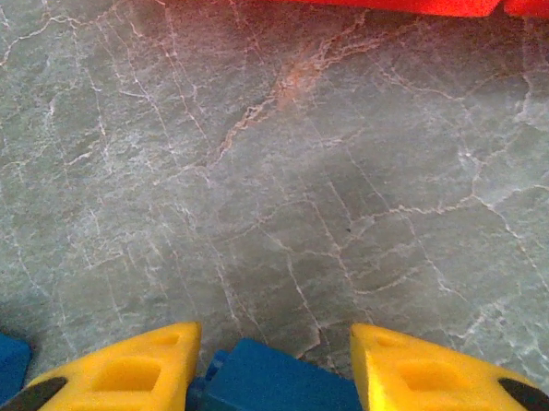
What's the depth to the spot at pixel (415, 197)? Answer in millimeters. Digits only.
99
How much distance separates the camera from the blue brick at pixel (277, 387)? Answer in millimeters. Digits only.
88
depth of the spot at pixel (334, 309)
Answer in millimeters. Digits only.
104
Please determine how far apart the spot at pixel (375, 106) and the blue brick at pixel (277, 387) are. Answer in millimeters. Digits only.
79
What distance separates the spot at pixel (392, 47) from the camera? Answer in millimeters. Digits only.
100
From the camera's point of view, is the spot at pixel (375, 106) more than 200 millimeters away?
No.
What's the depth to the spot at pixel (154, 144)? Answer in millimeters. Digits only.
112
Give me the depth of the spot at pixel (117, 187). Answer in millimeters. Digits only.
115
